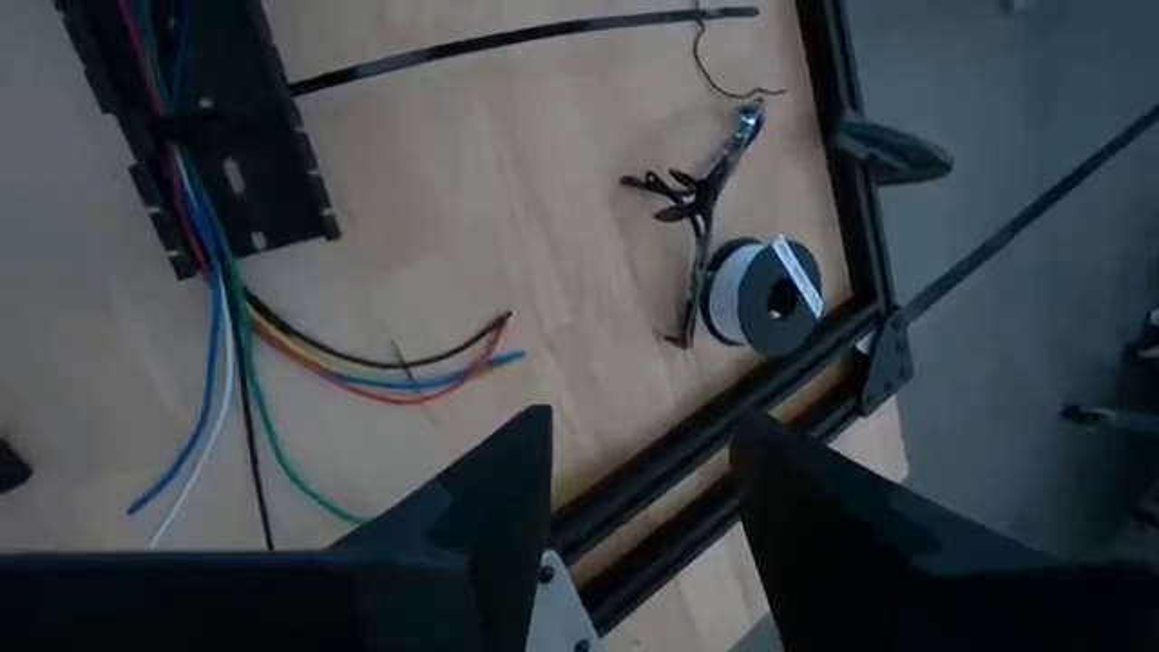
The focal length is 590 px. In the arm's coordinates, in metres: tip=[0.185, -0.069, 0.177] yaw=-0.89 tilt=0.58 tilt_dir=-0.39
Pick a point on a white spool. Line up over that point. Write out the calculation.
White spool: pixel (761, 288)
Going straight down, the gripper lands at: (404, 334)
Offset right in the picture ≈ 0.193 m
Offset up in the picture ≈ 0.020 m
Picture right, in the arm's axes = (cos(yaw), sin(yaw)) = (cos(-0.89), sin(-0.89)) = (0.629, -0.777)
Picture up, in the arm's axes = (-sin(yaw), cos(yaw)) = (0.777, 0.629)
Move = offset right · picture right + offset up · picture up = 0.193 · (0.629, -0.777) + 0.020 · (0.777, 0.629) = (0.137, -0.137) m
New position = tip + move = (0.185, -0.069) + (0.137, -0.137) = (0.322, -0.206) m
Length of the move = √(0.137² + (-0.137)²) = 0.194 m
Lined up already (within 0.02 m)? 0.194 ≥ 0.02, so no
